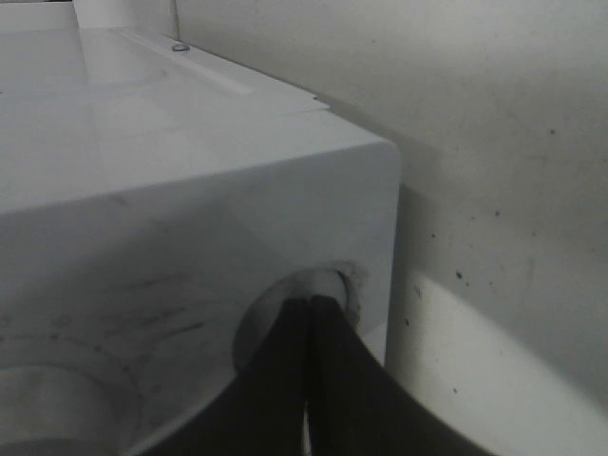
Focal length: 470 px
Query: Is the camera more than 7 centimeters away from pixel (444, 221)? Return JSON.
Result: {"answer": true}
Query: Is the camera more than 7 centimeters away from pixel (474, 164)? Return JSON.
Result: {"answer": true}
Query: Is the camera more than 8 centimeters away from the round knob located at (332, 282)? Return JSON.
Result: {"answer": true}
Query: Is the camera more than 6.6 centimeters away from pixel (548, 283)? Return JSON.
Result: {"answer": true}
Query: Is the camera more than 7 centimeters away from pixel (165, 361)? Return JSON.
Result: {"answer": true}
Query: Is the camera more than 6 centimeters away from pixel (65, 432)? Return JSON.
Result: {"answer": true}
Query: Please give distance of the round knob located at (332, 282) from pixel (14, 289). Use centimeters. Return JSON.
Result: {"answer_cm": 6.7}
